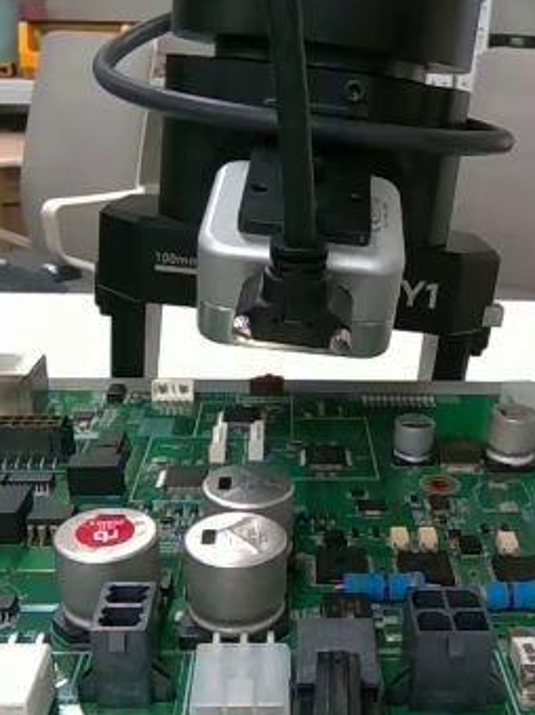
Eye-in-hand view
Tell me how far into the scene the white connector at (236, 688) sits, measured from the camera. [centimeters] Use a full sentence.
Along the camera's viewing axis, the white connector at (236, 688) is 11.2 cm out.
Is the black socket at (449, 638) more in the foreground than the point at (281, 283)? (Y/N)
Y
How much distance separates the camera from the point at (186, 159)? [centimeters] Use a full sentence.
The distance from the camera to the point at (186, 159) is 23.8 cm.
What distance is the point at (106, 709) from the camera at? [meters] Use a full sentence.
In camera coordinates, the point at (106, 709) has a depth of 0.122 m.
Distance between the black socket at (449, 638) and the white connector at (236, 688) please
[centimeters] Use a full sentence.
From the black socket at (449, 638) to the white connector at (236, 688) it is 3.1 cm.
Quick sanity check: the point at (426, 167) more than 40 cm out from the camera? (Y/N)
N
